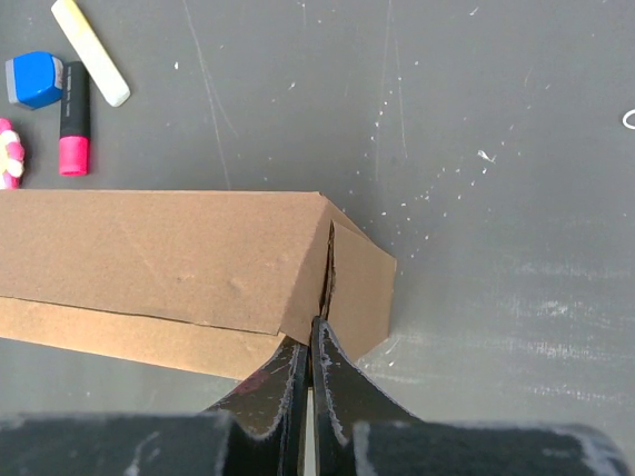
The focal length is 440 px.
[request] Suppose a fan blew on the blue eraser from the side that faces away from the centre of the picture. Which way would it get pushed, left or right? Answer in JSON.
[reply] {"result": "right"}
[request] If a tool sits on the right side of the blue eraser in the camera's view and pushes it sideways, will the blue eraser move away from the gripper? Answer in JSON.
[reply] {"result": "yes"}
